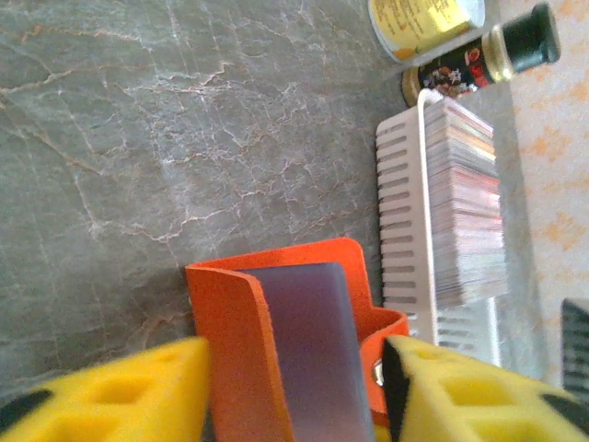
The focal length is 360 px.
If this photo were rotated 360 degrees, which side would the credit cards at (465, 203) be on, left or right?
right
Moving the white slotted tray at (400, 184) which way, left or right, would make it less off-centre in the picture?
left
